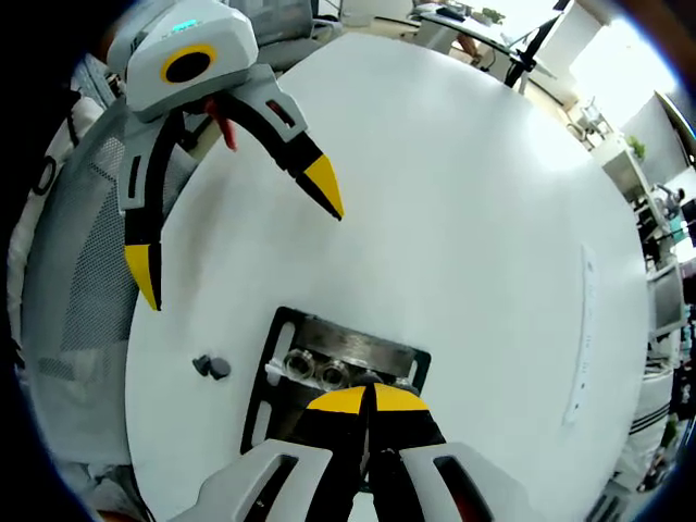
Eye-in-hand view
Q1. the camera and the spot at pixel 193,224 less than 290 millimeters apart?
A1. Yes

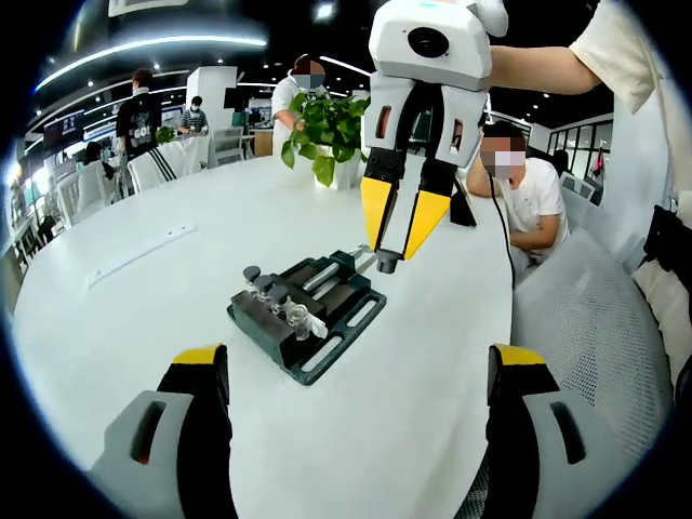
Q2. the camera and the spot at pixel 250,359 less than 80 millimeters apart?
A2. No

